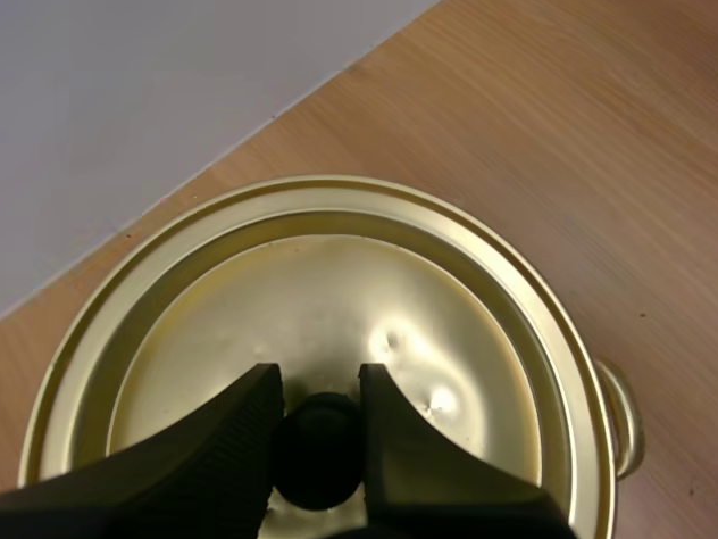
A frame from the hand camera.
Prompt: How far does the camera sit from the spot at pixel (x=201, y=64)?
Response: 25.6 centimeters

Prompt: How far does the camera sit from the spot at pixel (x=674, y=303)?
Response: 25.9 centimeters

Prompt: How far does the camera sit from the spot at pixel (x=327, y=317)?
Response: 14.6 centimeters

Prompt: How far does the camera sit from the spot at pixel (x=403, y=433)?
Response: 7.8 centimeters

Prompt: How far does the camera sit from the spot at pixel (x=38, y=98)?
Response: 21.1 centimeters

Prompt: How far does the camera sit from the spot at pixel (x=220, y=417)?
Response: 8.6 centimeters

